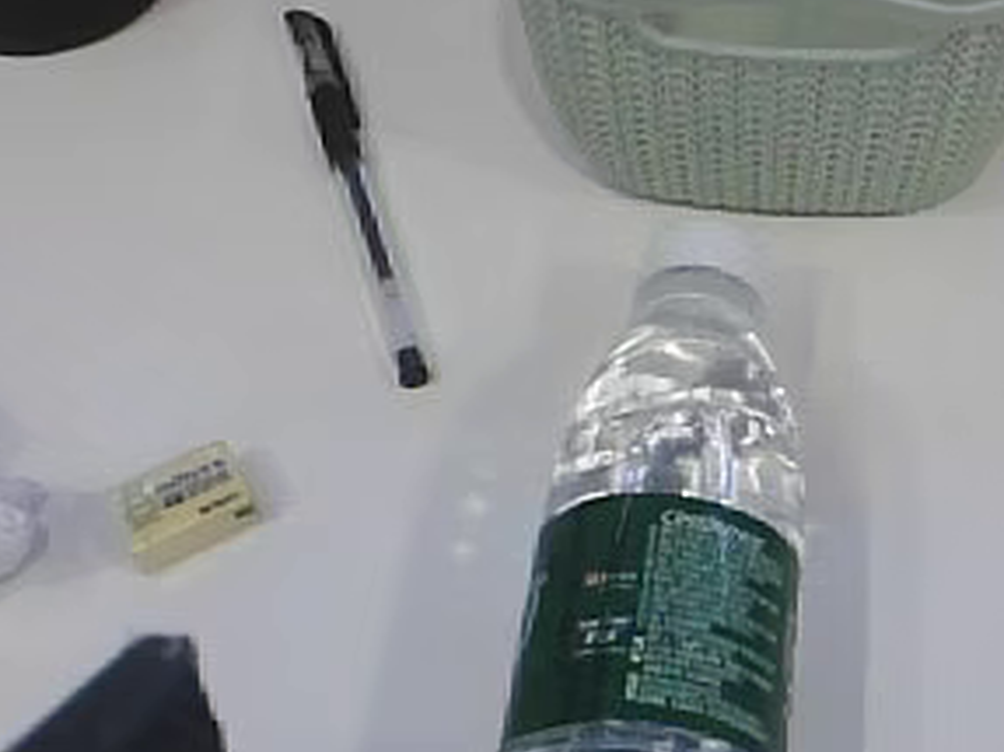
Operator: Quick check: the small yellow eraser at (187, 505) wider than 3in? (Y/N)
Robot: N.
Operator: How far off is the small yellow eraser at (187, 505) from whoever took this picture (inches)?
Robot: 16.7
